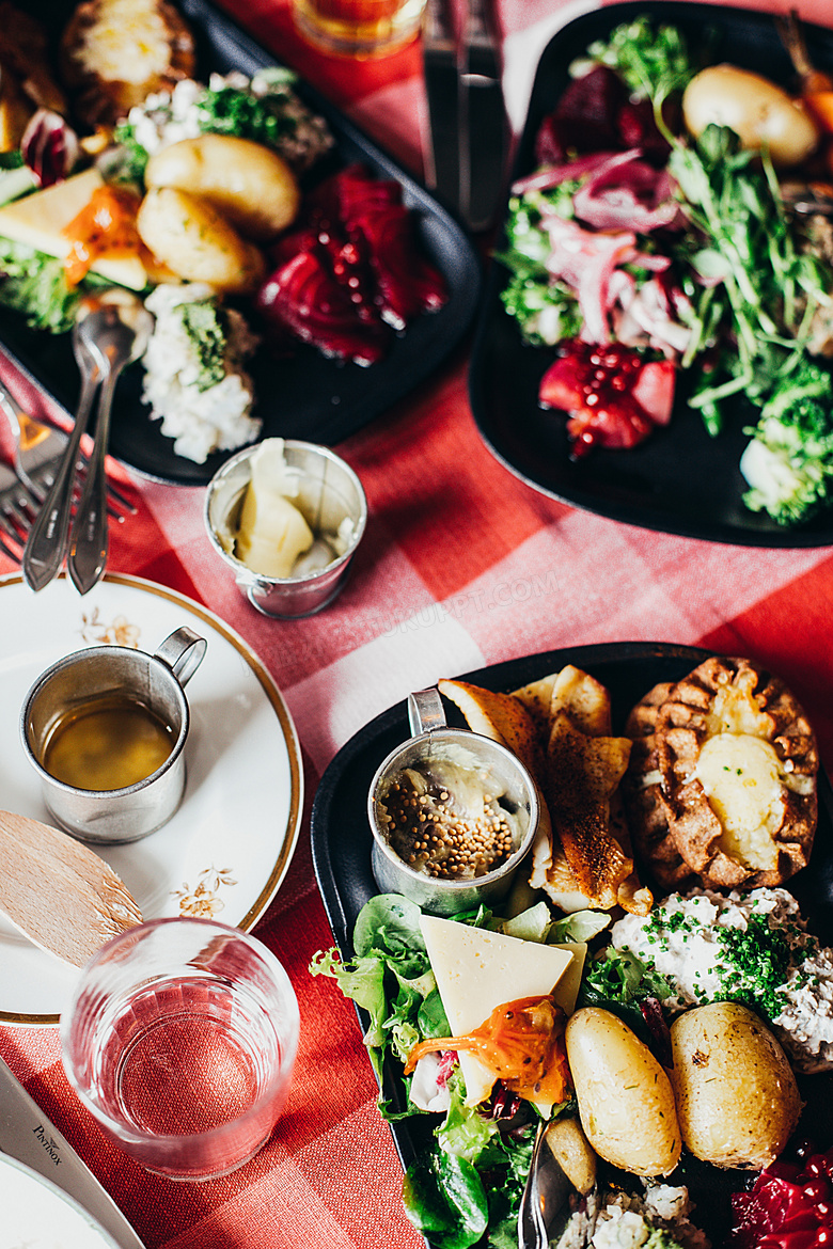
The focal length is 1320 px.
In the real world, how wide is the glass cup in background at (183, 1045)?
80 millimetres
I'm wondering whether the baked cheese pastry at (723, 778) is less wide than 100 millimetres. Yes or no?
yes
is the small metal cup at (480, 758) over 30 millimetres wide
Yes or no?
yes
How far from the baked cheese pastry at (723, 778) is the glass cup in background at (183, 1045)?
217 millimetres
So how long's the silver spoon at (111, 357)?
133 millimetres
Can you tell me which is farther away, the silver spoon at (111, 357) or the baked cheese pastry at (723, 778)?
the silver spoon
